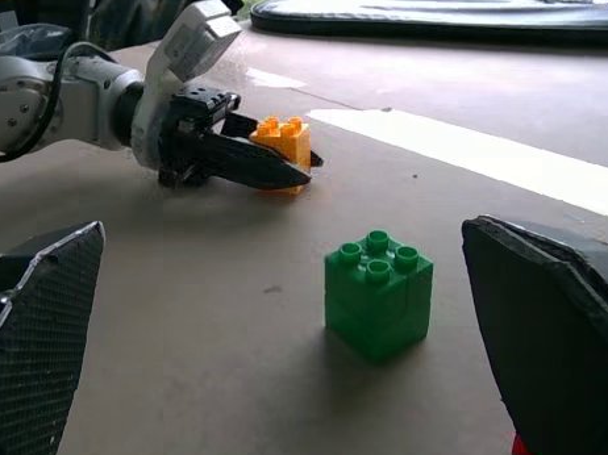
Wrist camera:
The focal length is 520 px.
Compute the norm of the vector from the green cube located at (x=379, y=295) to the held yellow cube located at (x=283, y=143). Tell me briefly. Best guess: 154 mm.
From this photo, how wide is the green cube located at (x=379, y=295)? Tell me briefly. About 43 mm, judging by the image.
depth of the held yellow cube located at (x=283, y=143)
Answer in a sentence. It's 331 mm away.
